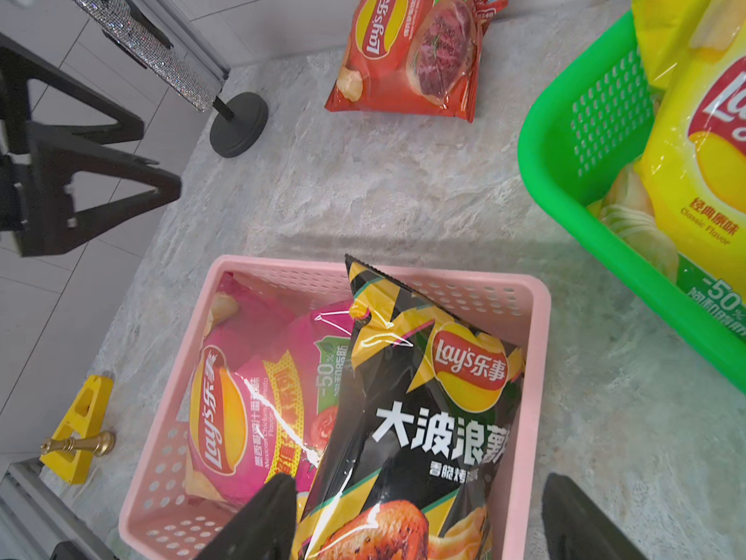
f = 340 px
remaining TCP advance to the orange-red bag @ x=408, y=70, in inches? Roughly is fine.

15 inches forward.

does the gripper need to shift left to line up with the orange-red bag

Yes.

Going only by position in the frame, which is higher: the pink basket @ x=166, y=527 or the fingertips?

The fingertips are higher in the frame.

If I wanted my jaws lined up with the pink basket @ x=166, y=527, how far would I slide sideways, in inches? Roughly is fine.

9 inches to the left to line up with the pink basket.

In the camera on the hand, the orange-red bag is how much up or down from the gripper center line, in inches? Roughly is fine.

You need 5 inches up.

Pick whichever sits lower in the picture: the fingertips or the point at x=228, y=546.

In the picture, the point at x=228, y=546 appears lower than the fingertips.

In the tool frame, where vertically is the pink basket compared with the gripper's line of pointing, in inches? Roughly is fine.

Estimate: 10 inches down.

